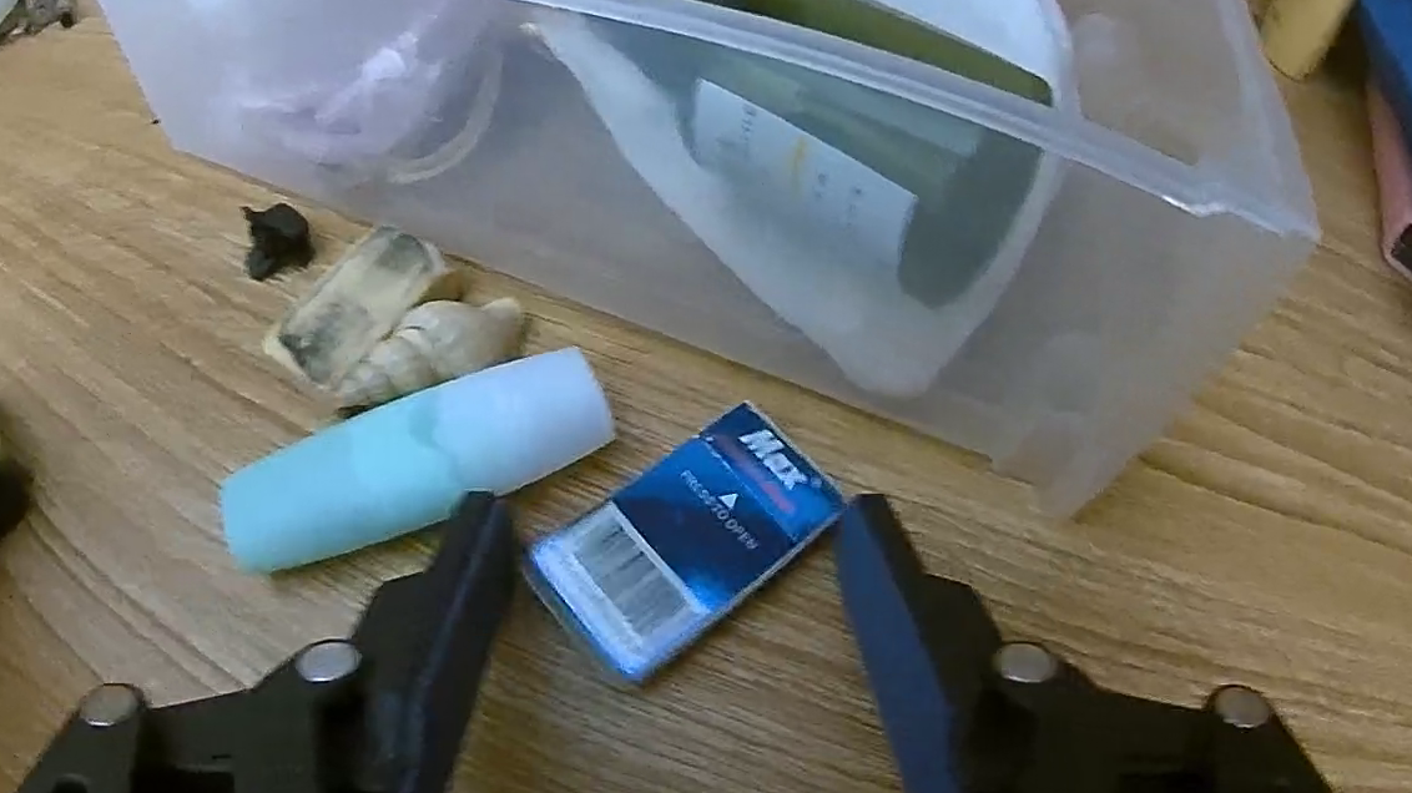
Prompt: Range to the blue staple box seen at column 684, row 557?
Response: It's 11.6 cm away.

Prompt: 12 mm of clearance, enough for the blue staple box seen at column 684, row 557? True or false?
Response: false

